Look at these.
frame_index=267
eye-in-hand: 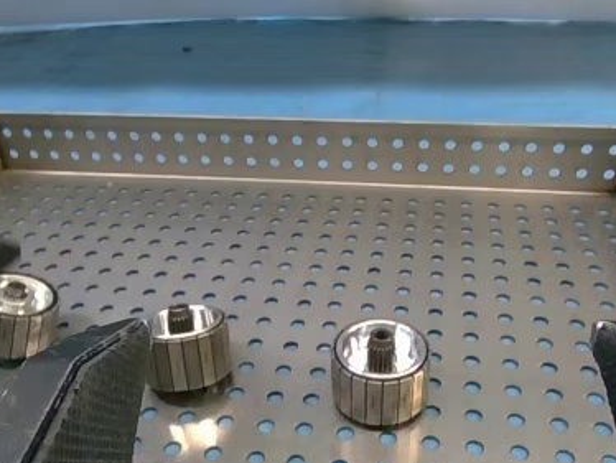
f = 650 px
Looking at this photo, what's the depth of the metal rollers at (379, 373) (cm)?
22.3
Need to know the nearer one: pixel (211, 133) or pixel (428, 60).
pixel (211, 133)
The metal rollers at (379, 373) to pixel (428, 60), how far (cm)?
43.7
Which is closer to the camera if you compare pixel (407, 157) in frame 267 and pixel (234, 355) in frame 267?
pixel (234, 355) in frame 267
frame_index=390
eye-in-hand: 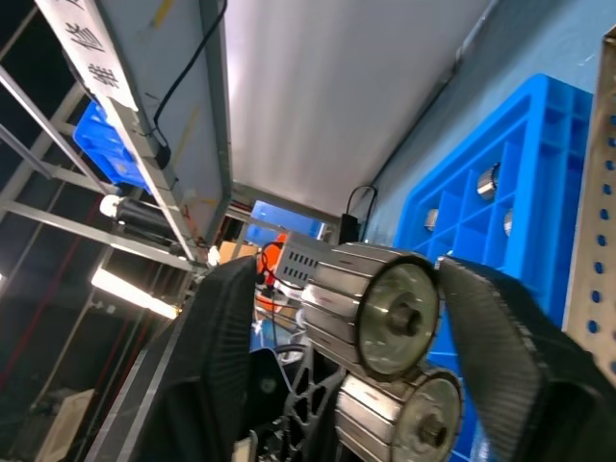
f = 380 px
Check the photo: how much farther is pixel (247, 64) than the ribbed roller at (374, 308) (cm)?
68.1
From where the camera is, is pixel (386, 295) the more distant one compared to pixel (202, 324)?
yes
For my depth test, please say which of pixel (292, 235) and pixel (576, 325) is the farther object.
pixel (292, 235)
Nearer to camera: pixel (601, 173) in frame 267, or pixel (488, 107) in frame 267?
pixel (601, 173) in frame 267
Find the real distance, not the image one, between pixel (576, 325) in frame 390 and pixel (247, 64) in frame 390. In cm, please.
75.9
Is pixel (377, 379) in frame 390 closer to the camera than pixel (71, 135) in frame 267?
yes
